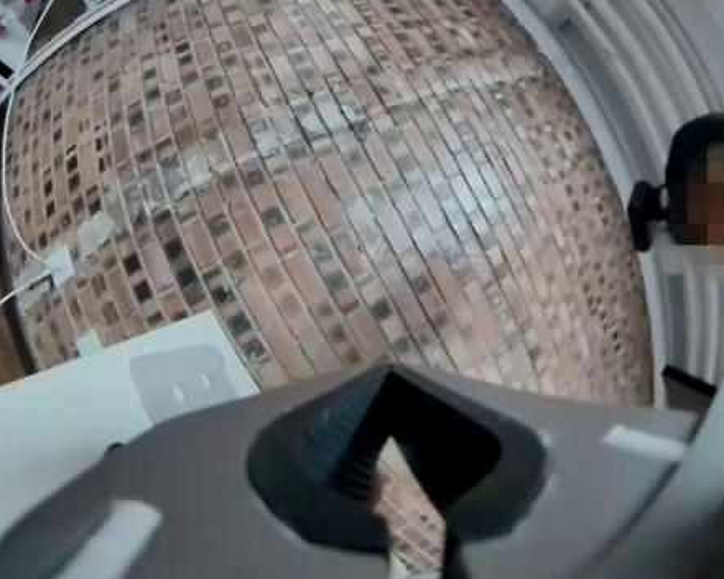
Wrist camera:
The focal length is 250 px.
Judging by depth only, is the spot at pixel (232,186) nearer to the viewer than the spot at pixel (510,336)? Yes.
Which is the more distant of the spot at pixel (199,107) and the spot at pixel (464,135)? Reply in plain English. My answer is the spot at pixel (464,135).
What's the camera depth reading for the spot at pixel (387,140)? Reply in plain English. 559mm or so.
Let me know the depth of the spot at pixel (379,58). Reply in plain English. 529mm or so.
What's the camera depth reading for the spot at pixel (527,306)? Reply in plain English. It's about 687mm away.
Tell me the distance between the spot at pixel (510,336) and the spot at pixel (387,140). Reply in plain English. It's about 664mm.
